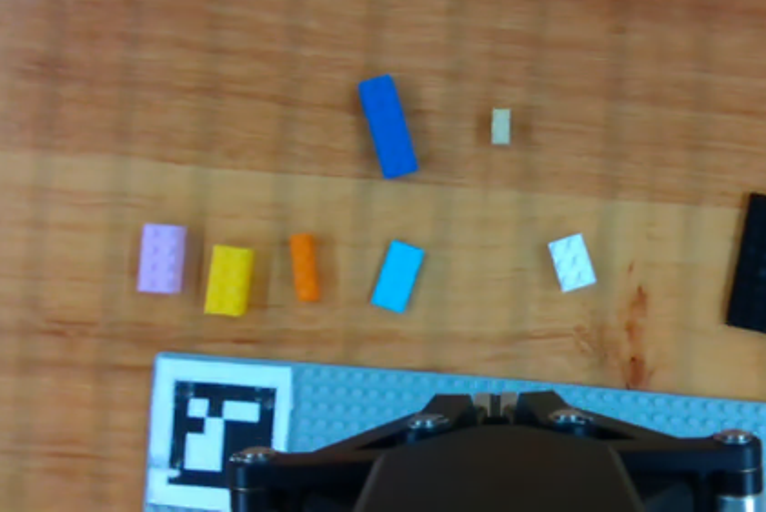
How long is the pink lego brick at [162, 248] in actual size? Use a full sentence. The longest side of the pink lego brick at [162, 248] is approximately 32 mm.
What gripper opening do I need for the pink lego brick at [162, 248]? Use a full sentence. To grasp the pink lego brick at [162, 248], the gripper must open about 21 mm.
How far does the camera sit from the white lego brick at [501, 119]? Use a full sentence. The distance from the camera to the white lego brick at [501, 119] comes out to 389 mm.
